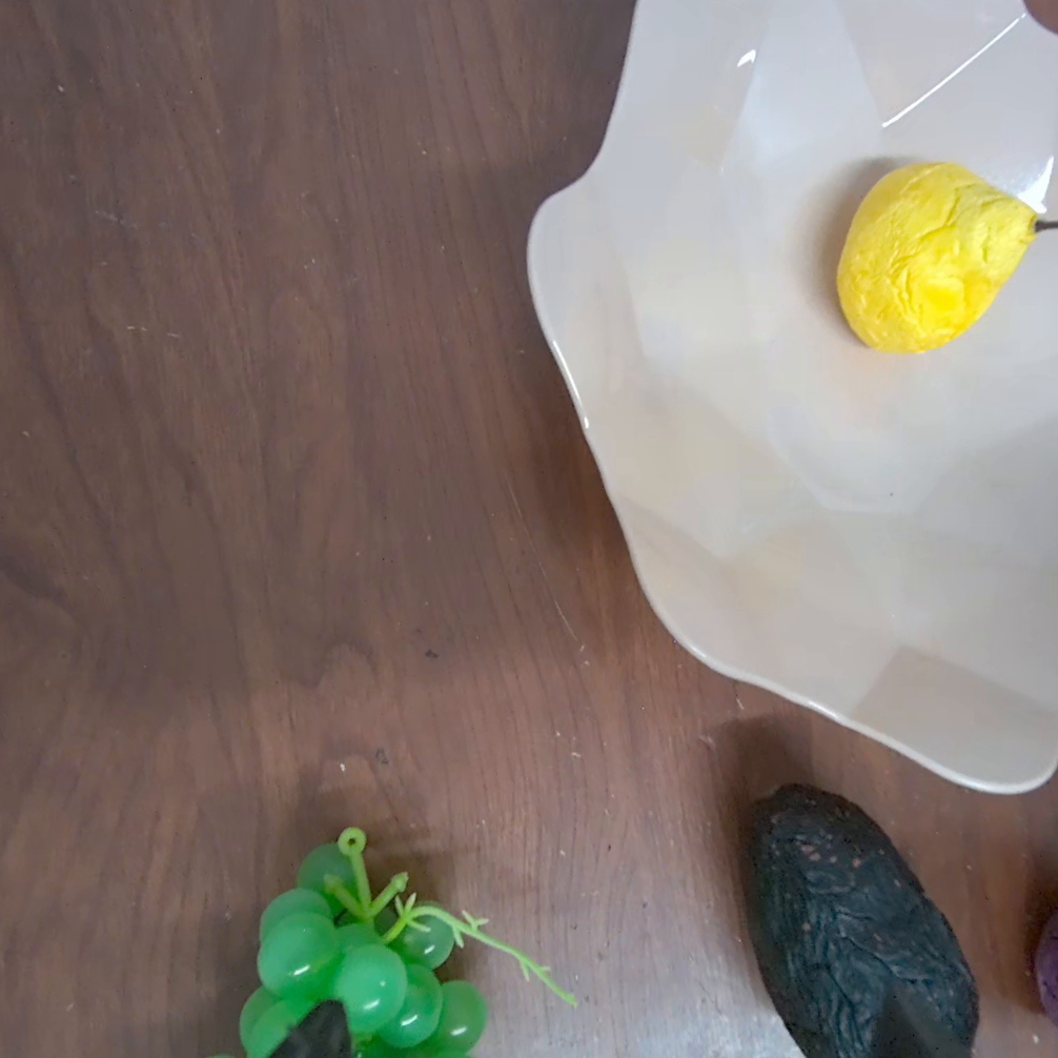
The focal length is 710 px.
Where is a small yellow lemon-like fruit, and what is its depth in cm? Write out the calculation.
Pixel: (938, 239)
Opposite edges: (854, 219), (992, 302)
Span in pixels = √((992 - 854)² + (302 - 219)²) = 161 px
True span ≈ 5.2 cm
Distance from the camera = focal length · true span / span in pixels = 710 · 5.2 / 161 = 22.9 cm
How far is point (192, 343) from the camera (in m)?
0.23
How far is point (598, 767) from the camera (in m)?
0.24
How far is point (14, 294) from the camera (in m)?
0.22
